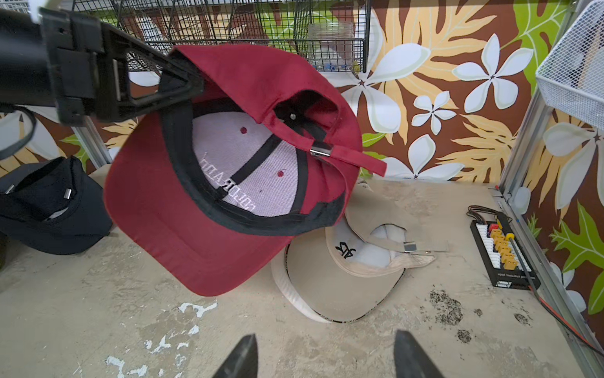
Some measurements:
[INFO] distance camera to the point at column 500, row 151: 61 cm.
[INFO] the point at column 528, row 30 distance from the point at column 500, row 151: 24 cm.
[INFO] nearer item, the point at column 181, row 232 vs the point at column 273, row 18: The point at column 181, row 232.
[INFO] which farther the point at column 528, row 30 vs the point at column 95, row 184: The point at column 95, row 184.
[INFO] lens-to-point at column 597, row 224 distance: 38 cm.
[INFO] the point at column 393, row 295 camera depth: 42 cm.
